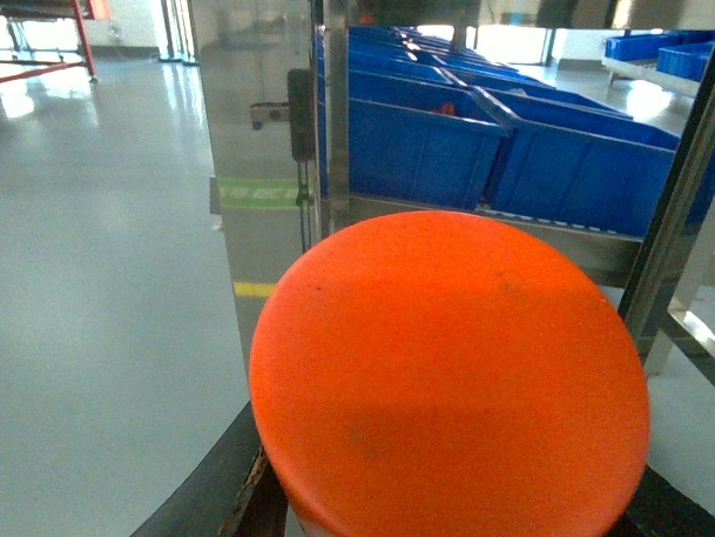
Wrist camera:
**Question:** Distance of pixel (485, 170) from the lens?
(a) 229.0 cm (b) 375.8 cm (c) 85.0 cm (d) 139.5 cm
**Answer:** (c) 85.0 cm

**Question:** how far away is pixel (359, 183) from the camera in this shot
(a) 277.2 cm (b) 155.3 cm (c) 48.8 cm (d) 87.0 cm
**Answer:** (d) 87.0 cm

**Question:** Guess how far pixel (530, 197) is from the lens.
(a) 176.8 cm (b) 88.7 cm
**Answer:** (b) 88.7 cm

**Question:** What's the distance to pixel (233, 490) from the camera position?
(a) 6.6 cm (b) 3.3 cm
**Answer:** (a) 6.6 cm

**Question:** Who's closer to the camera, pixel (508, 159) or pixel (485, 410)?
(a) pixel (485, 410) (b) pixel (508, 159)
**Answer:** (a) pixel (485, 410)

